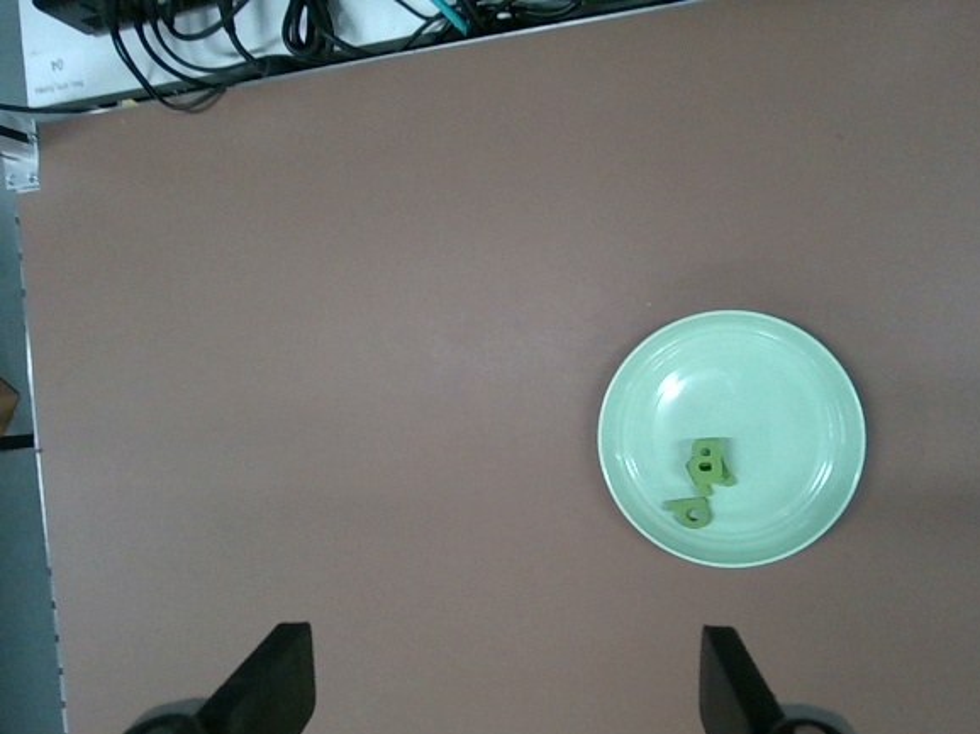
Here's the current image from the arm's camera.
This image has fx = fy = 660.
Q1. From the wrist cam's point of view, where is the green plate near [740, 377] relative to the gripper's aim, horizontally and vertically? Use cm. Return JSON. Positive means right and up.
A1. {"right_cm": 16.2, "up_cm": 6.0}

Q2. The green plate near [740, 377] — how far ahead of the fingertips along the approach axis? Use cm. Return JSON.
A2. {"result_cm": 36.2}

